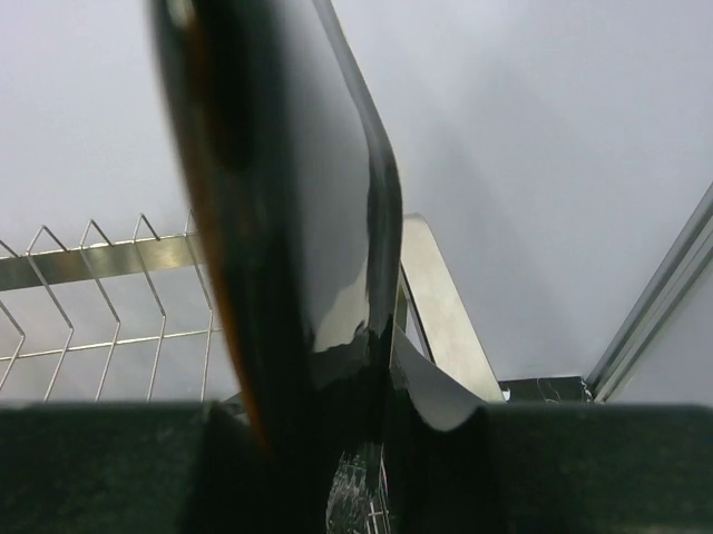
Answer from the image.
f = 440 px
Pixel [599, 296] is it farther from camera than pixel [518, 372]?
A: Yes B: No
B: No
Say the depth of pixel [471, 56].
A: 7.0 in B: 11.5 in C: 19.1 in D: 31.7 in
B: 11.5 in
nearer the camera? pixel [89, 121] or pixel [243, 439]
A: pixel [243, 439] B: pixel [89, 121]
A: pixel [243, 439]
